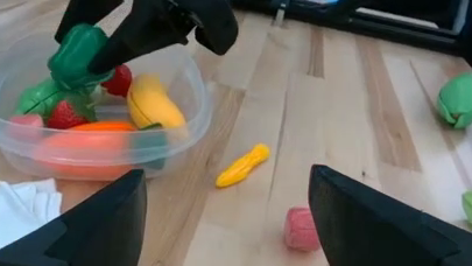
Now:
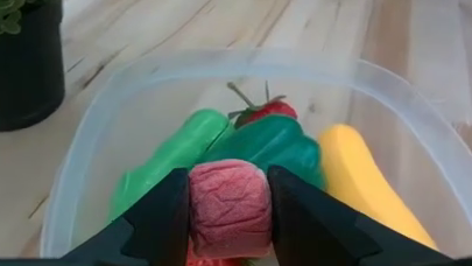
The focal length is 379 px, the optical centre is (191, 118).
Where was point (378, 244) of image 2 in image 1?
on the gripper
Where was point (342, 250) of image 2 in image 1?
on the gripper
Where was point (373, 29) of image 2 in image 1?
hidden
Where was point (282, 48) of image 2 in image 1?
hidden
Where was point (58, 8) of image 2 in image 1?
out of view
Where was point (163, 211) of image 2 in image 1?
on the gripper
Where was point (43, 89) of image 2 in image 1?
out of view
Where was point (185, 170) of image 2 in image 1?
on the gripper
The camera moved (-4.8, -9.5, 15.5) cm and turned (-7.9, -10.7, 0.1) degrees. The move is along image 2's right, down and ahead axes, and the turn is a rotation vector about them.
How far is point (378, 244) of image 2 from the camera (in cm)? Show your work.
Match in image 1: it moves with the camera, so can't triangulate
Estimated depth: about 6.2 cm
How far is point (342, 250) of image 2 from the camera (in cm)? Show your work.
Match in image 1: it moves with the camera, so can't triangulate
Estimated depth: about 6.2 cm
